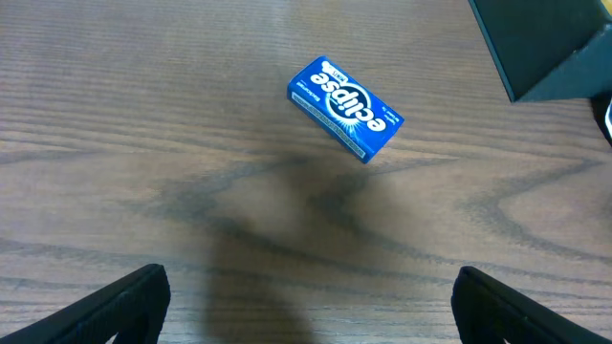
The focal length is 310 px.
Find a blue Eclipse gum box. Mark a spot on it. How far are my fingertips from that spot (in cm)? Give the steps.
Where the fingertips would meet: at (305, 282), depth ≈ 9.5 cm
Blue Eclipse gum box: at (340, 105), depth ≈ 20.9 cm
Ahead = object depth - fingertip depth = 20.9 - 9.5 = 11.4 cm
Right of the fingertips ≈ 2.3 cm
Down from the fingertips ≈ -7.9 cm
Straight-line distance = √(ahead² + right² + down²) = √(11.4² + 2.3² + (-7.9)²) = 14.1 cm
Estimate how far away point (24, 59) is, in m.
0.231
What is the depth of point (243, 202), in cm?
20.4
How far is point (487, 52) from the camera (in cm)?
26.7
